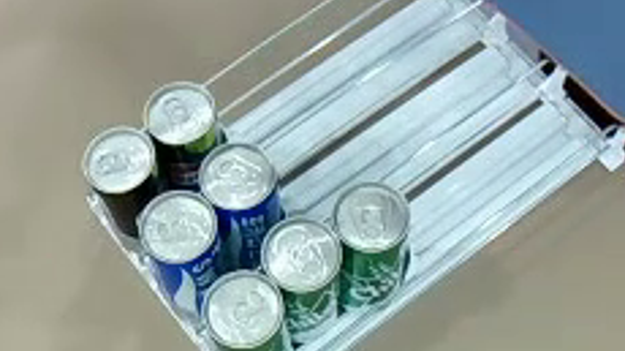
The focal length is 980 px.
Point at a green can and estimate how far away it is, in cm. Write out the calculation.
Location: (245, 308)
Edges: (207, 329), (283, 329)
Apparent span = 283 - 207 = 76 px
True span: about 4.8 cm
Distance = focal length * true span / apparent span = 980 * 4.8 / 76 = 61.9 cm
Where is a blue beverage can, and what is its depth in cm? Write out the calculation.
Location: (177, 227)
Edges: (148, 255), (218, 255)
Apparent span = 218 - 148 = 70 px
True span: about 4.6 cm
Distance = focal length * true span / apparent span = 980 * 4.6 / 70 = 64.4 cm
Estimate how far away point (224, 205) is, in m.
0.639
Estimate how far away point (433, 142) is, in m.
0.804
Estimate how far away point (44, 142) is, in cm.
81.3
